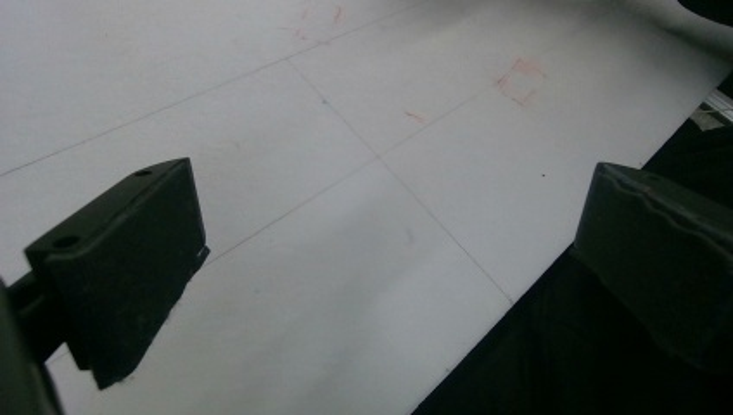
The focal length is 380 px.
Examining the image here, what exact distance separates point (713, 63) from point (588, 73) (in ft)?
0.462

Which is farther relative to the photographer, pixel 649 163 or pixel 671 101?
pixel 671 101

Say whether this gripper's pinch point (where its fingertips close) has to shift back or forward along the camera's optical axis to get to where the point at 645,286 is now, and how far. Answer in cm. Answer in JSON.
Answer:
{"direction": "back", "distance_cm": 3.4}

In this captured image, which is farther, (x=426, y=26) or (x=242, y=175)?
(x=426, y=26)

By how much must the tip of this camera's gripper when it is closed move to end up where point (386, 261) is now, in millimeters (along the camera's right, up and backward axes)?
(5, -31, -79)

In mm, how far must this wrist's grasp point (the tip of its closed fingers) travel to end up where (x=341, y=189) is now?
96

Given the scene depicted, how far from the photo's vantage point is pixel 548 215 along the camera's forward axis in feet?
0.721

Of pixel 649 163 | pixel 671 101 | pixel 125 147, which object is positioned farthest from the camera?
pixel 671 101

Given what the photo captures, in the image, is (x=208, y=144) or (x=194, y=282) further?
(x=208, y=144)

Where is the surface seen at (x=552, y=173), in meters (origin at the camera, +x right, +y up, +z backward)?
(0.117, 0.022, -0.236)

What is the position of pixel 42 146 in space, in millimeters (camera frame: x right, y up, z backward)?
(-158, 30, -182)

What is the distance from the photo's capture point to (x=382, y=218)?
198mm

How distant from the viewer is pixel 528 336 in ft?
0.612

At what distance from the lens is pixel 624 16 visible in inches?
13.50

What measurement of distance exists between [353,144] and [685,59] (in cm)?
32.1

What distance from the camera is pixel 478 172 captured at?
0.739 feet

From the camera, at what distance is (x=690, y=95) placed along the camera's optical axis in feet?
0.993

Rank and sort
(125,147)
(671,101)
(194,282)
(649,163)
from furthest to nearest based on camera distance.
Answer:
(671,101), (649,163), (125,147), (194,282)

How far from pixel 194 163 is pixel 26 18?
14.1 cm

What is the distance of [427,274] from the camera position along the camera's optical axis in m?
0.188

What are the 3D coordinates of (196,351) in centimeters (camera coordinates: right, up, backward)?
(-7.0, -5.9, -15.2)

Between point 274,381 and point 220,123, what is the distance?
13.7cm

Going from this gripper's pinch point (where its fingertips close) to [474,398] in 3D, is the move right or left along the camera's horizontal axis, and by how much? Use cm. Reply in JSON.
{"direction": "right", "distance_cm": 4.3}

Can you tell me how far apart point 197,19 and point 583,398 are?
31.1 centimetres

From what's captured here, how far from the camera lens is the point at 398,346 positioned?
0.553 feet

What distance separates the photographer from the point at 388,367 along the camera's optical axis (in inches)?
6.44

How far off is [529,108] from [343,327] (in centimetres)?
19.8
